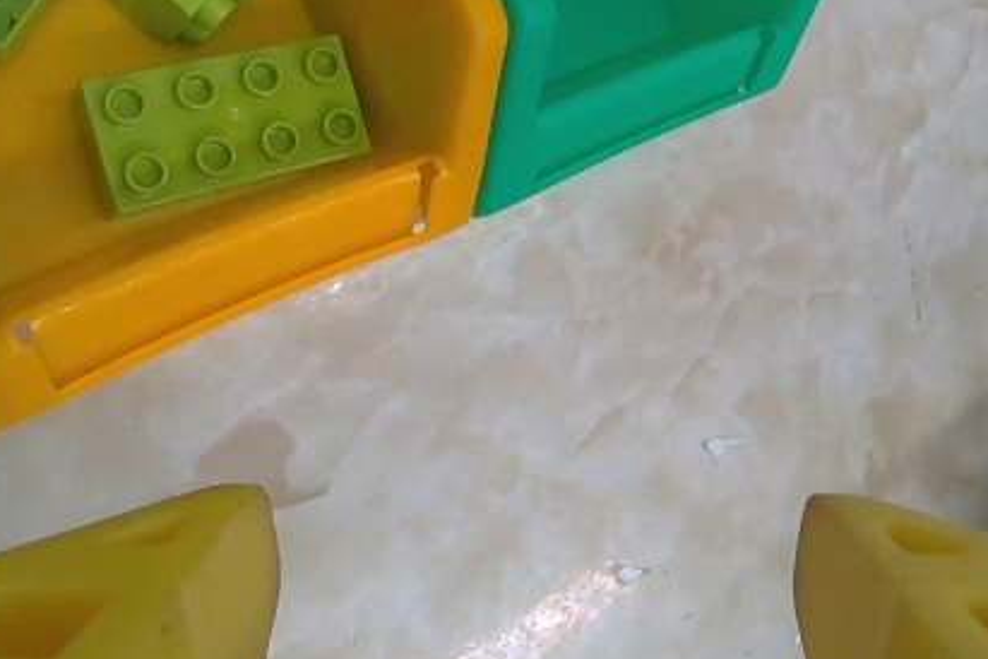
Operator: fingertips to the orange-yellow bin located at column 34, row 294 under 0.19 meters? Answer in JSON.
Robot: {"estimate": true}
